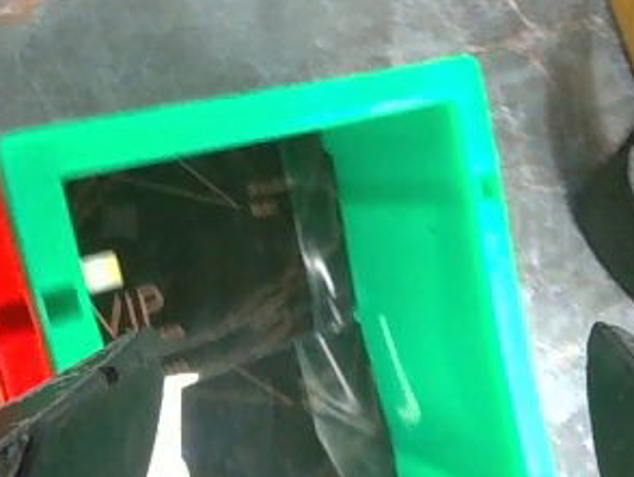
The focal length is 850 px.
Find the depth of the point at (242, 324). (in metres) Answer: 0.263 m
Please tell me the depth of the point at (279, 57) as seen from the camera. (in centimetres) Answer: 28.0 cm
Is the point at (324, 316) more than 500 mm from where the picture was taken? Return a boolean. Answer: false
